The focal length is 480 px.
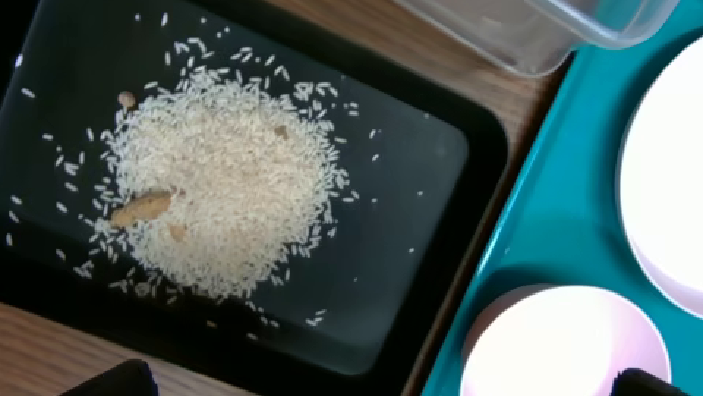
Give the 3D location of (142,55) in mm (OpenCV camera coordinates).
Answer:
(-113, -77, 269)

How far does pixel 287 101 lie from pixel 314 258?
0.09m

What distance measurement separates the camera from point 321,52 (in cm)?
26.6

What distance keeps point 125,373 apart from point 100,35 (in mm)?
235

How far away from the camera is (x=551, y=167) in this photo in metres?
0.28

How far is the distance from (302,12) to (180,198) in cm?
12.4

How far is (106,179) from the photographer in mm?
274

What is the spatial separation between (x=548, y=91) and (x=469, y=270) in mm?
118

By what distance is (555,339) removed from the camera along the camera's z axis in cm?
28.0

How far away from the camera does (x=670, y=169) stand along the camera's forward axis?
27.9 cm

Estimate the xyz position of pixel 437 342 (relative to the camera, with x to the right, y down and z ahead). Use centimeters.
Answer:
(5.3, 8.9, 28.8)

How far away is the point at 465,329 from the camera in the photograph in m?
0.29

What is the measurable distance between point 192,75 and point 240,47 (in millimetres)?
31

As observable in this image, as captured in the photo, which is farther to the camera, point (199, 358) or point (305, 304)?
point (305, 304)

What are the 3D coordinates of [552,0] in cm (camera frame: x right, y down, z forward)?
(7.2, -7.1, 16.8)

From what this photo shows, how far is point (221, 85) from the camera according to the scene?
27.2 cm

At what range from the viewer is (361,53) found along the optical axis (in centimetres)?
24.1

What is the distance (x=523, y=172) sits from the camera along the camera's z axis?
10.61 inches

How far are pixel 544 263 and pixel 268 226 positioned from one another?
16.9cm
